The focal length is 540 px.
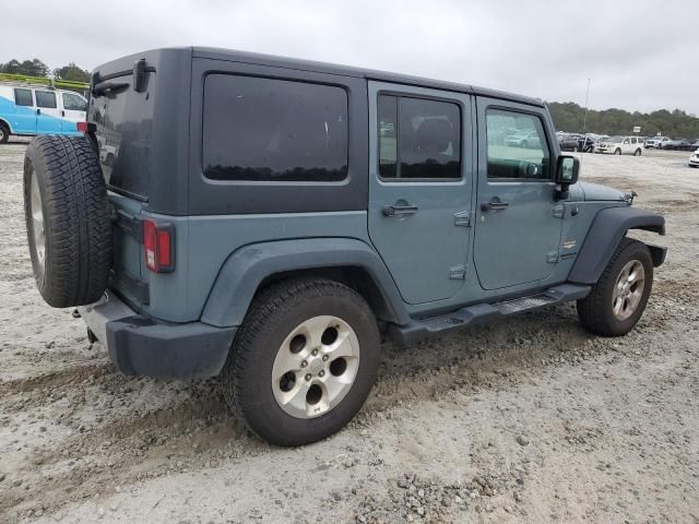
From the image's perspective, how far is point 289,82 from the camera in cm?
262

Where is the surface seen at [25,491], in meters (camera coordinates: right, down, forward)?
(-1.44, 1.02, 2.41)

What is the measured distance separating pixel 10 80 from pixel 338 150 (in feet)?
72.2

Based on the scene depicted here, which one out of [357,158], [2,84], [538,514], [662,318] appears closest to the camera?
[538,514]

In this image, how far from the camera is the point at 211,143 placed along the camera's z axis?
7.93 ft

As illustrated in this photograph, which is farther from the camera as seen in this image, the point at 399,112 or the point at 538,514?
the point at 399,112

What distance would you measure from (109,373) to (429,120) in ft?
8.38

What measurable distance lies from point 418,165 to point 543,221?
4.26 feet

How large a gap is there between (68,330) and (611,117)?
273 feet

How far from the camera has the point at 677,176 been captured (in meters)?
20.9

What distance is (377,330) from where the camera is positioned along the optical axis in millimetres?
3004

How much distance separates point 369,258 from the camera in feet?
9.44

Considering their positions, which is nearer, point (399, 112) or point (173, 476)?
point (173, 476)

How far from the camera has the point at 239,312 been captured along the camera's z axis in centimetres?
249

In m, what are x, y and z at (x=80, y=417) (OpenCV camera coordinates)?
(-1.49, 0.86, 3.01)

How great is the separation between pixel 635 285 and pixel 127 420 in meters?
4.11

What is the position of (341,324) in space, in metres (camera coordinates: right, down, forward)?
(-0.04, 0.33, 2.84)

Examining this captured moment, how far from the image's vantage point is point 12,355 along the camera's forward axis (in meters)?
3.66

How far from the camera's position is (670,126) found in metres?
75.8

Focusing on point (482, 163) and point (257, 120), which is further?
point (482, 163)

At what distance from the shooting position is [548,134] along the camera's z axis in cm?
402

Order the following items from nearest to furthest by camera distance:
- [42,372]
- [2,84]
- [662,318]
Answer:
1. [42,372]
2. [662,318]
3. [2,84]

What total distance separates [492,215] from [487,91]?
812mm
